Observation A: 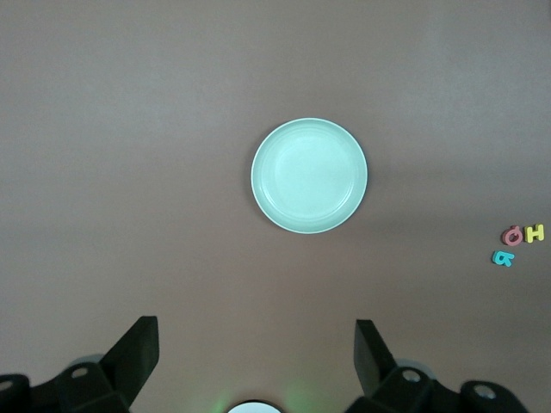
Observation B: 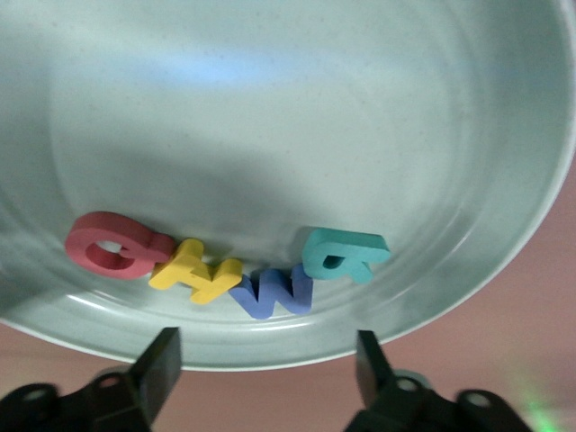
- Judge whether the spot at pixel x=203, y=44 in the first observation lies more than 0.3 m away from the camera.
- yep
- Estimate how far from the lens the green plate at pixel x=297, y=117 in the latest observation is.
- ~0.106 m
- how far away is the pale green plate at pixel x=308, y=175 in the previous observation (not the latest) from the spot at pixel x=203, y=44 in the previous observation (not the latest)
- ~0.281 m
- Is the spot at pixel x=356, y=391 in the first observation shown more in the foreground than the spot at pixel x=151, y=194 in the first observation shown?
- nope
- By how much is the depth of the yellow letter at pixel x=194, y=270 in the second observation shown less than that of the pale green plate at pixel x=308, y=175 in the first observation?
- 0.447 m
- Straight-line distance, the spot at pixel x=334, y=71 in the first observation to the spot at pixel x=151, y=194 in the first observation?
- ~0.385 m
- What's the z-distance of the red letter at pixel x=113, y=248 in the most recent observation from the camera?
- ~0.140 m
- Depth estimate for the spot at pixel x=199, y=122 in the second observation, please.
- ~0.105 m
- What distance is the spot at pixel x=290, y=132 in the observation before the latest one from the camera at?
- ~0.569 m
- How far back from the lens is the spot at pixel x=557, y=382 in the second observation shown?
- ~0.351 m
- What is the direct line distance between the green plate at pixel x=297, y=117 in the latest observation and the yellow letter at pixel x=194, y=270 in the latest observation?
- ~0.078 m
